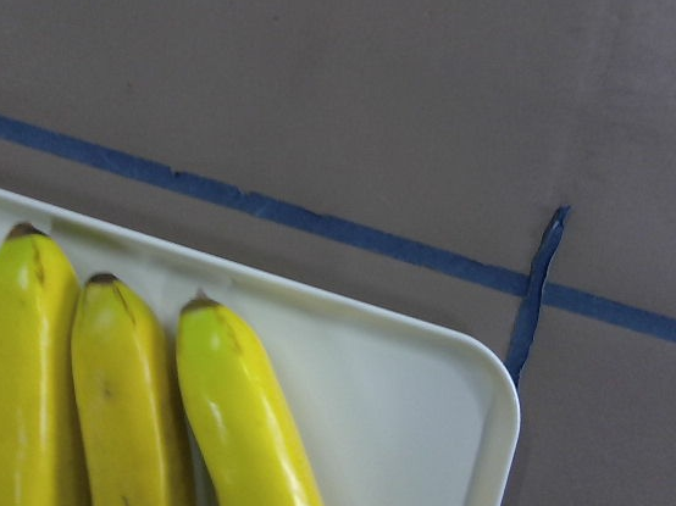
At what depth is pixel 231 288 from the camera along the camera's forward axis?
9.61 inches

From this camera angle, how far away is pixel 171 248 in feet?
0.783

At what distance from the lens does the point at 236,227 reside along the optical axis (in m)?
0.248

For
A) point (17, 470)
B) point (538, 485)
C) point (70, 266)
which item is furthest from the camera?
point (538, 485)

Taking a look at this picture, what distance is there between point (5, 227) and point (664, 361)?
294 mm

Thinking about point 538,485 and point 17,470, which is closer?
point 17,470

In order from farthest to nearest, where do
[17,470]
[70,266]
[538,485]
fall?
[538,485] > [70,266] > [17,470]

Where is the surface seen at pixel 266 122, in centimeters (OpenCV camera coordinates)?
(-3.2, -5.8, 25.1)

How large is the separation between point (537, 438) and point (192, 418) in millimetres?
147

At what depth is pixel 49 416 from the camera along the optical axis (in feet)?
0.678

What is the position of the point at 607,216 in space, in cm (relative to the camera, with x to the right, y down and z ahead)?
(11.9, -1.6, 25.5)

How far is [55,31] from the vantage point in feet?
0.817

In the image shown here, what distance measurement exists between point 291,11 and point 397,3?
4.8cm

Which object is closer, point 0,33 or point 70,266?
point 70,266

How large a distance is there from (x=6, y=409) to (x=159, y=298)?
0.070 meters

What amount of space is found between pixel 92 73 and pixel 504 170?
0.188 meters

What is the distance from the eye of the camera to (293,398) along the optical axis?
0.243 m

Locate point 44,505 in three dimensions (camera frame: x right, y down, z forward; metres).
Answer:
(-0.106, 0.091, 0.203)

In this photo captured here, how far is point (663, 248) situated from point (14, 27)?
30.6 cm

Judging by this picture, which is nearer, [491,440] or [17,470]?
[17,470]

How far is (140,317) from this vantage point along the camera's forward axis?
215 millimetres

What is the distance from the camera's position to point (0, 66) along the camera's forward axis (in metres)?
0.247

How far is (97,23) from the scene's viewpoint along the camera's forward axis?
25.0 centimetres
